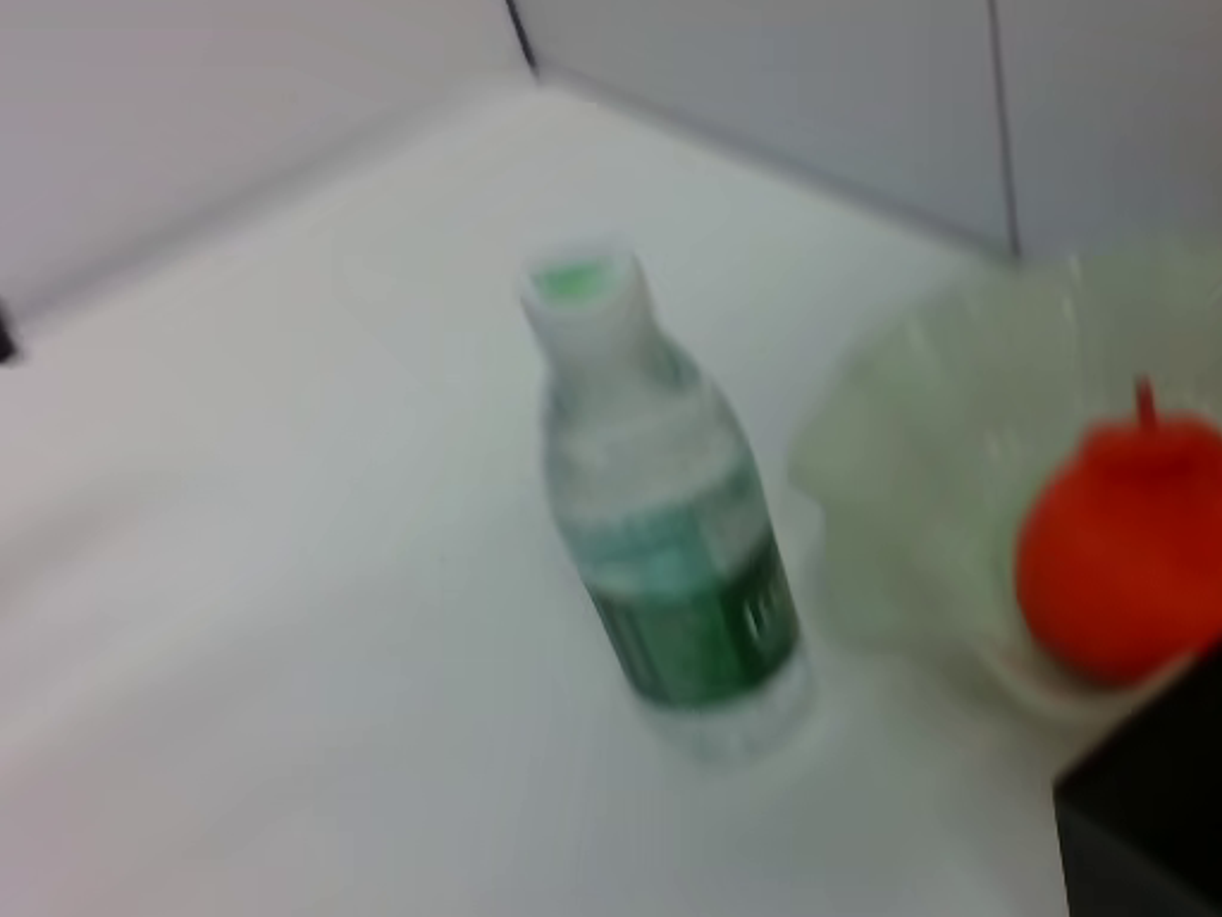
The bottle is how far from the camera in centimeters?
The camera is 39.1 centimetres from the bottle.
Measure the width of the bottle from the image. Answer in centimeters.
It's about 5.7 centimetres across.
